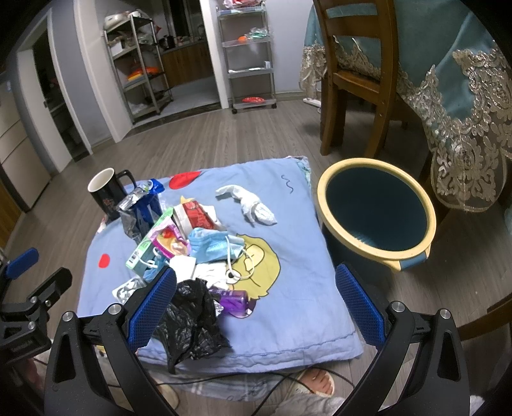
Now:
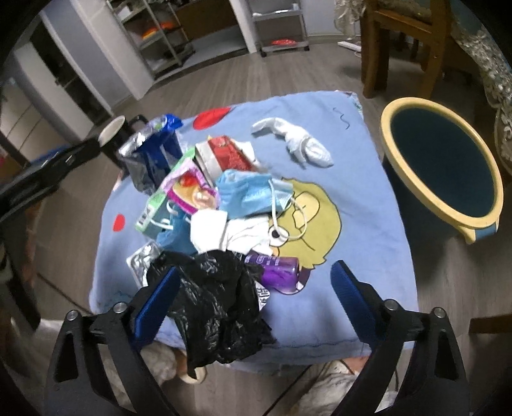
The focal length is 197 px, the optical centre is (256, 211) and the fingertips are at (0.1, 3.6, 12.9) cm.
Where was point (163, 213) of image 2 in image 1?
[149, 255]
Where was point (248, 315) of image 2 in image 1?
[209, 320]
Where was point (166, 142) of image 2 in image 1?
[151, 201]
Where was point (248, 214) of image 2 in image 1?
[210, 260]
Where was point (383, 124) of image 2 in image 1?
[319, 188]
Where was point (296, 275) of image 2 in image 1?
[246, 303]
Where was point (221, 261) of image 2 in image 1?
[193, 286]
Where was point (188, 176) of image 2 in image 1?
[168, 230]
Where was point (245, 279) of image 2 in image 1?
[207, 296]
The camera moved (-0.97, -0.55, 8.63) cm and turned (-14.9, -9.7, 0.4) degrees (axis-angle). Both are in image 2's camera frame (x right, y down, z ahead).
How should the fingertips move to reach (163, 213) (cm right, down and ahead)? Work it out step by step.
Same point in image 1: (149, 255)
Lens distortion: too large to triangulate
Depth by eye ≈ 21.2 cm
Right of the camera ≈ -10.9 cm
Down from the camera ≈ 0.2 cm
Offset = (right, down, depth) − fingertips = (-10.9, 0.2, 21.2) − (0.1, 3.6, 12.9) = (-11.0, -3.4, 8.3) cm
Between the fingers? no
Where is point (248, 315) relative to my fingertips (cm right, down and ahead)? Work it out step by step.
Same point in image 1: (209, 320)
Lens distortion: too large to triangulate
Depth by eye ≈ 11.5 cm
Right of the camera ≈ -0.6 cm
Down from the camera ≈ 6.7 cm
Offset = (right, down, depth) − fingertips = (-0.6, 6.7, 11.5) − (0.1, 3.6, 12.9) = (-0.7, 3.1, -1.4) cm
Between the fingers? no
